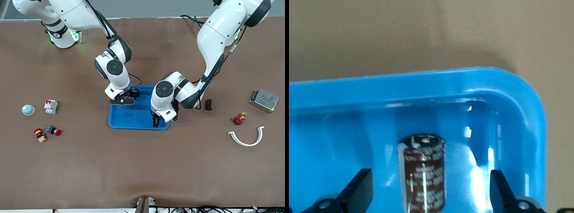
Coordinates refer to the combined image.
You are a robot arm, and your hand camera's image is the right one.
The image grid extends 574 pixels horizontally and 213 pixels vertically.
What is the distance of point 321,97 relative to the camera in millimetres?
126

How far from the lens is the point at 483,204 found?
0.172 meters

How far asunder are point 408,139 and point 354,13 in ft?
0.290

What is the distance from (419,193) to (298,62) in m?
0.117

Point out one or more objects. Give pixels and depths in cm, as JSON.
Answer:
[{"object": "dark brown capacitor", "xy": [424, 175], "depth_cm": 13.6}, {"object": "tray floor", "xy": [325, 144], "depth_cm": 16.5}]

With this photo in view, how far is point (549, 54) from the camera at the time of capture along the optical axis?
14.7 centimetres

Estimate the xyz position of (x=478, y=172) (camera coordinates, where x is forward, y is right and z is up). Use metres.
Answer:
(0.167, 0.034, -0.048)

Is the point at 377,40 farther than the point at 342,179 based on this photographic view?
No

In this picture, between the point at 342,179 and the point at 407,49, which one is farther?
the point at 342,179

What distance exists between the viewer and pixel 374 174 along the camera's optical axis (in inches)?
6.67

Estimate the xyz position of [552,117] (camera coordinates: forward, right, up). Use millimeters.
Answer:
(158, 86, -8)

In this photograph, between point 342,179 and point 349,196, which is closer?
point 349,196

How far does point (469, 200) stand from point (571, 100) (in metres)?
0.104

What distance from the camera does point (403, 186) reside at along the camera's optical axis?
0.144 meters

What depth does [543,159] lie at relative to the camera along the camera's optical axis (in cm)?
13.0

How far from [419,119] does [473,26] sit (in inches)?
2.82

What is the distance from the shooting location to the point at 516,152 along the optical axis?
0.138m

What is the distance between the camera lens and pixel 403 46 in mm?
150
